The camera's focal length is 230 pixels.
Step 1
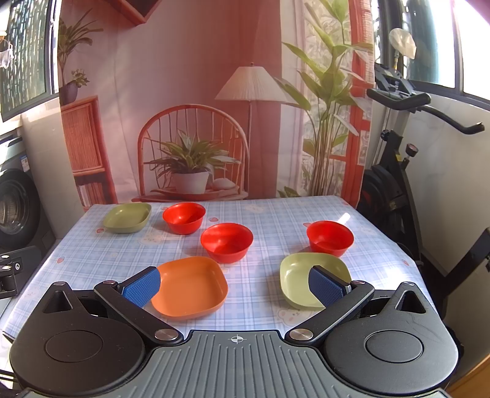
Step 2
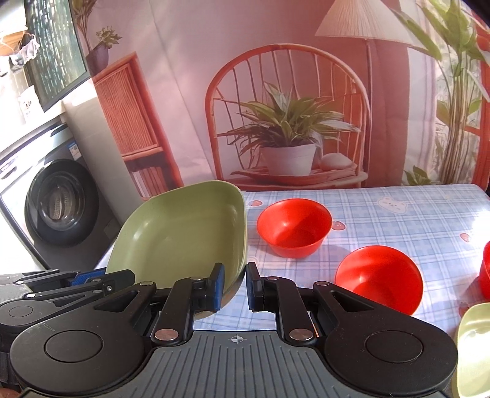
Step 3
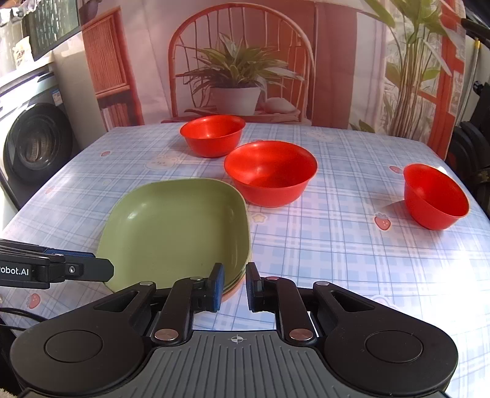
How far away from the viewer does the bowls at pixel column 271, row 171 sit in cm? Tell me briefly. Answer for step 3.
Around 34.1 centimetres.
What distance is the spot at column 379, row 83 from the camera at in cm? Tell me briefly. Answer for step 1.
It's roughly 67.5 centimetres from the lens.
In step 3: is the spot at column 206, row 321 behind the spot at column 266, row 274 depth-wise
no
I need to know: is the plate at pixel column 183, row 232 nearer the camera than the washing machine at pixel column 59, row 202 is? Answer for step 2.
yes
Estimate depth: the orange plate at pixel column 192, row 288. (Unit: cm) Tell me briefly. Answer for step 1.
Estimated at 44.7 centimetres.
